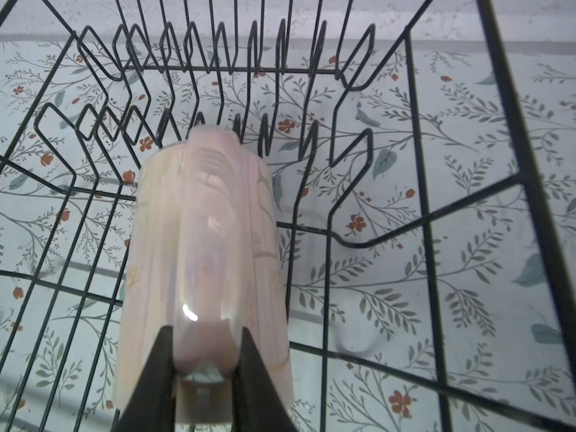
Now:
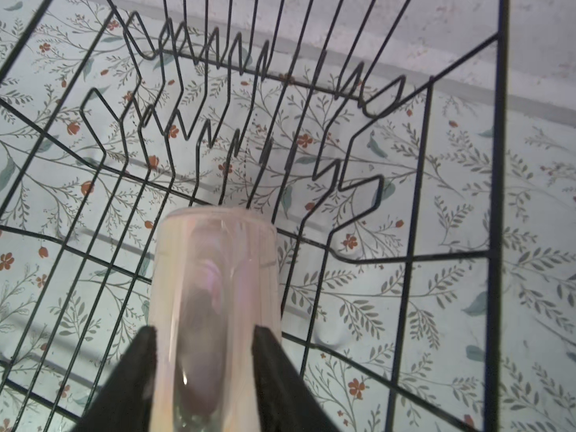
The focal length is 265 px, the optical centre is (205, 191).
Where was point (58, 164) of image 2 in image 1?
[33, 197]
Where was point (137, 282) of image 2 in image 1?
[115, 308]
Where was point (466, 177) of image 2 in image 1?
[476, 129]
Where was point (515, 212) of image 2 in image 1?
[545, 156]
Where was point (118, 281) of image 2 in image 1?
[98, 313]
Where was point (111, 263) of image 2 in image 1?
[85, 291]
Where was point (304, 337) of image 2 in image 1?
[320, 346]
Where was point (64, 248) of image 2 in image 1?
[34, 282]
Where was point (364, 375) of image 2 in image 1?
[406, 384]
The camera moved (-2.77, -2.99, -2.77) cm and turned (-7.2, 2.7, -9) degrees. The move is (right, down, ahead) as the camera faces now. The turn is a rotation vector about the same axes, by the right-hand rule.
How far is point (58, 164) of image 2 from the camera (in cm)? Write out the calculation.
In image 1: (33, 197)
Lens distortion: small
Without the rotation = (33, 197) rotated by (7.2, -2.7, 9) degrees = (16, 134)
Disparity in x = 16 - 58 = -42 px
Pixels from centre = 16 - 205 = -189 px
Depth = (focal length * move right - pixels from centre * move ahead) / disparity = (265 * (-2.77) - (-189) * (-2.77)) / (-42) = (-734.05 - 523.53) / (-42) = -1257.58 / (-42) = 29.9 cm
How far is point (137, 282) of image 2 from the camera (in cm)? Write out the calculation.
In image 1: (115, 308)
Lens distortion: small, but non-square pixels can throw off triangulation
Depth ~ 25.4 cm
